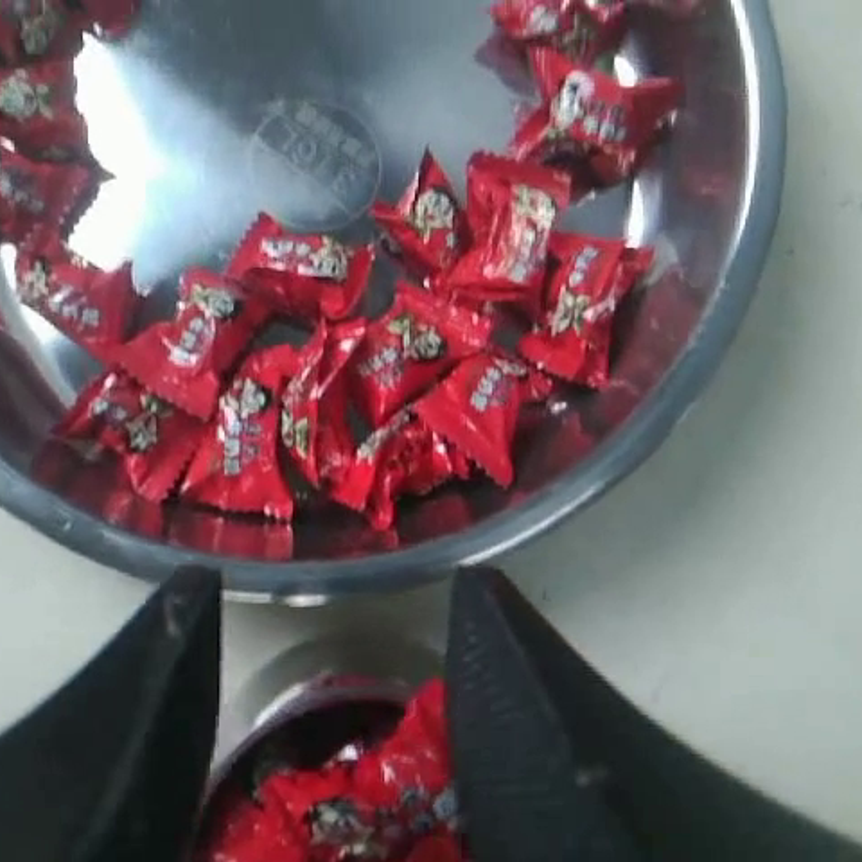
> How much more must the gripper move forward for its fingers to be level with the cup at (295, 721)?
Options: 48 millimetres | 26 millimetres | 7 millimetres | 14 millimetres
26 millimetres
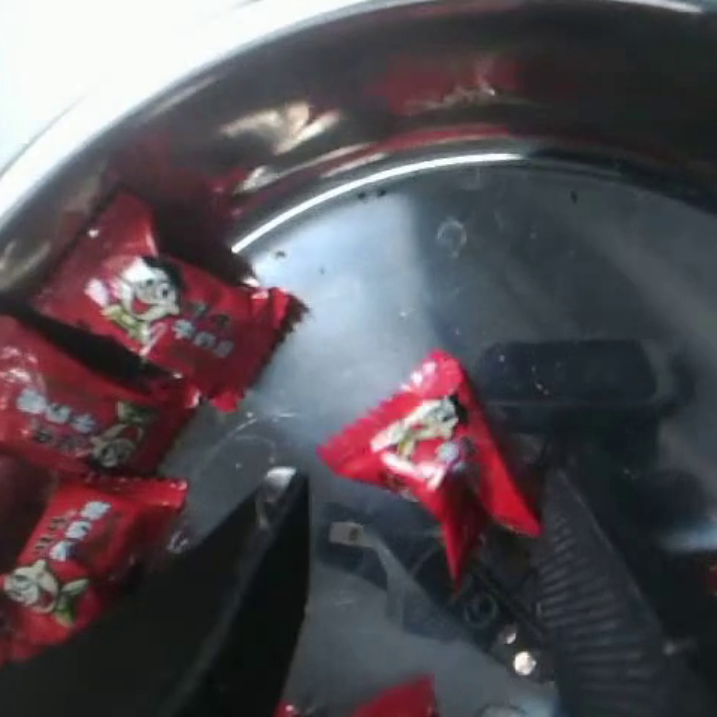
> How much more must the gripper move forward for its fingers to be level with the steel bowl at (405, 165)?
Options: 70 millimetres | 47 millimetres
47 millimetres
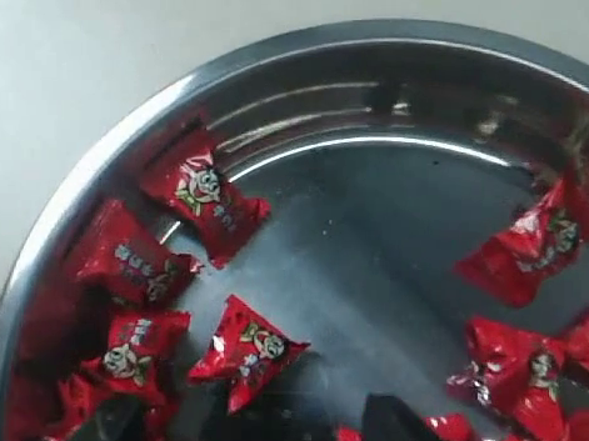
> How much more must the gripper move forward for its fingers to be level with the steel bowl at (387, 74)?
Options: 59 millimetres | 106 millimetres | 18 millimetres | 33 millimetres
106 millimetres
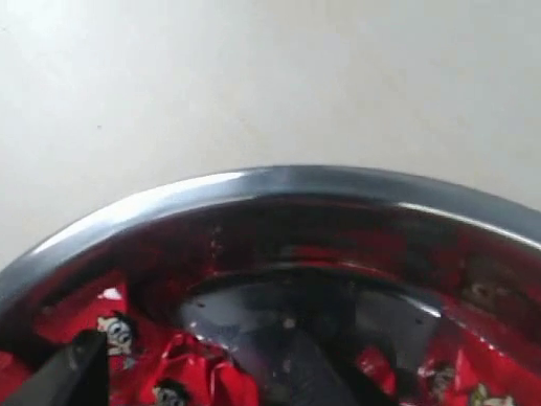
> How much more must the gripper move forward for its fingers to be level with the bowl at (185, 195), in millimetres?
13 millimetres.
